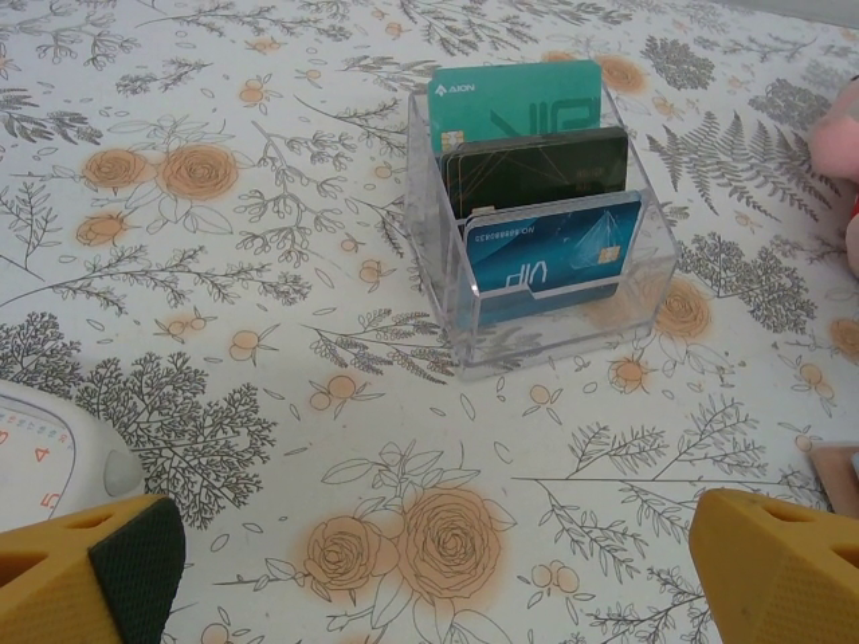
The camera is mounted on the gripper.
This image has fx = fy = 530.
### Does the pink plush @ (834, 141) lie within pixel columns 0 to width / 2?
no

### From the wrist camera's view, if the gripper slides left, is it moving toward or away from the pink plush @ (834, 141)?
away from

